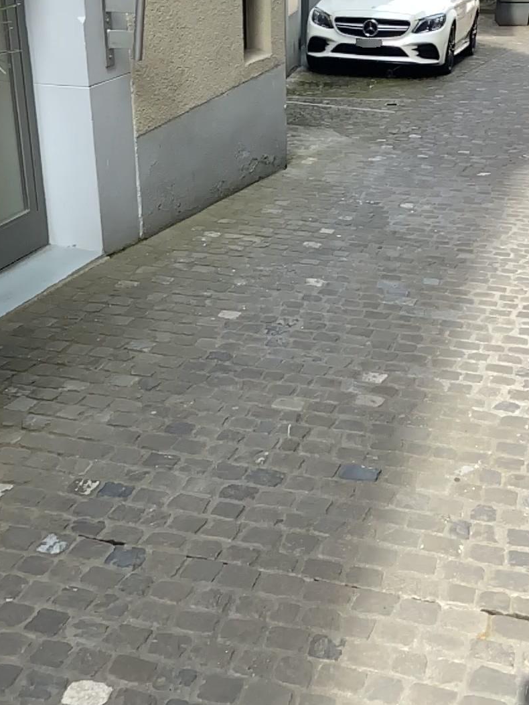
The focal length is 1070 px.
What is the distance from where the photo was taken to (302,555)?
2.76 meters

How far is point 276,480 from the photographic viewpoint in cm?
312

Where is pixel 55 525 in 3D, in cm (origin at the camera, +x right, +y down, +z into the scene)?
(-55, 46, 288)

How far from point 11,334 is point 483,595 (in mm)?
2292

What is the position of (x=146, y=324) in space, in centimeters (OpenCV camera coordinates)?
(-47, -11, 429)

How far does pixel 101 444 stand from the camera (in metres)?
3.32

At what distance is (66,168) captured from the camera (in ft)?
16.0

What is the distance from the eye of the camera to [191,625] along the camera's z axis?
8.17 ft

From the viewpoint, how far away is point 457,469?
319 cm

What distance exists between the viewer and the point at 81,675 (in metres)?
2.32

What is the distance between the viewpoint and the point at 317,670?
2.35 metres

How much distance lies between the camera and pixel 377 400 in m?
3.65

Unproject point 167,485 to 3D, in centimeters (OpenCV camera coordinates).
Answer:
(-28, 38, 309)
